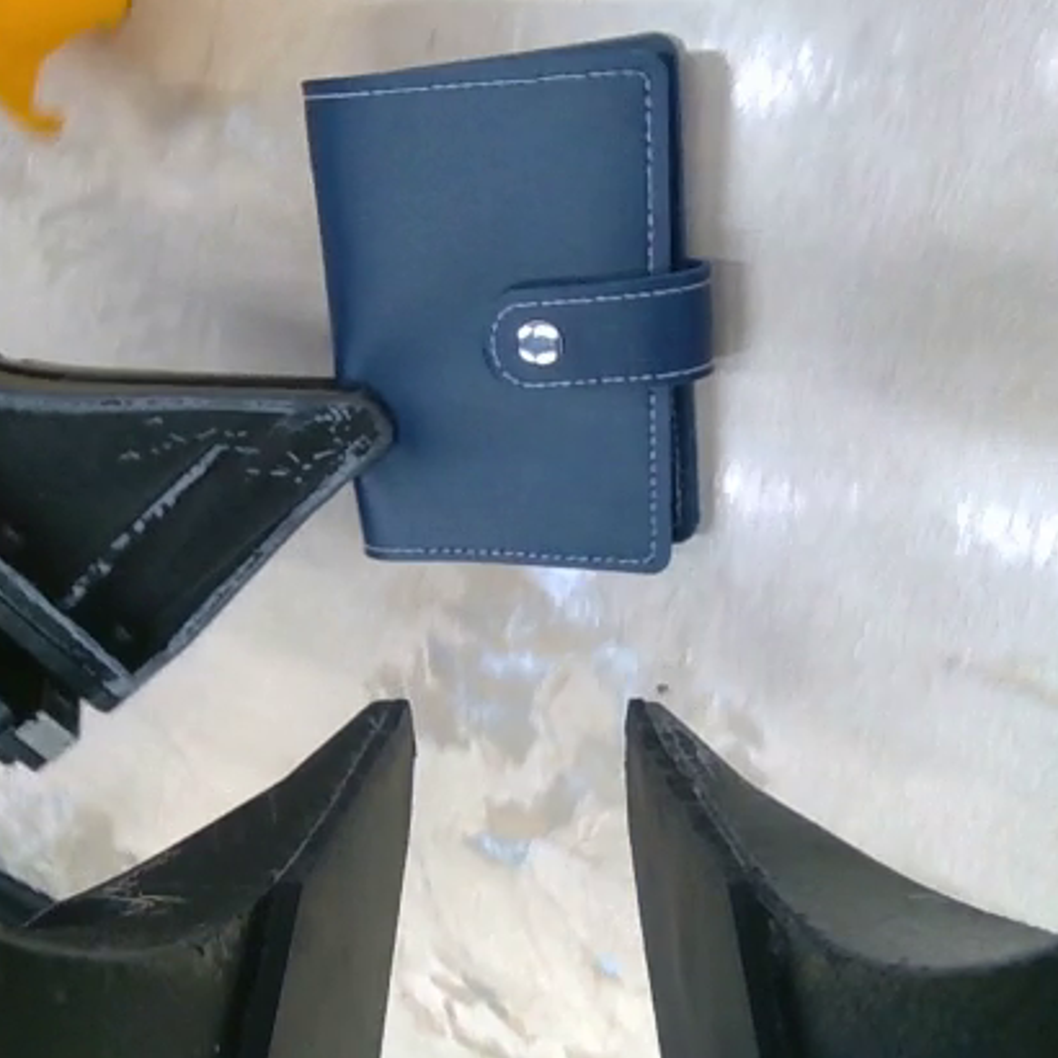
[request] With the gripper opened to 1.4 in, will the card holder located at (512,287) fit between the fingers? Reply YES or NO.
[reply] NO.
